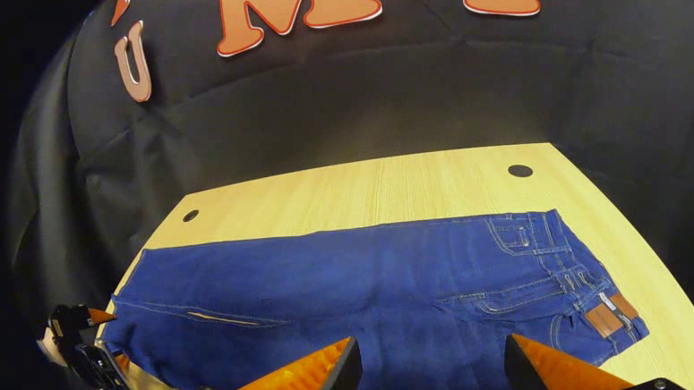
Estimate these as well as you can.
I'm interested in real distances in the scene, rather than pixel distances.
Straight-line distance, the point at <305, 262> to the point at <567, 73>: 71.6 cm.
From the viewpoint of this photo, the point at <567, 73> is 46.8 cm away.
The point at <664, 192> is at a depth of 41.1 cm.
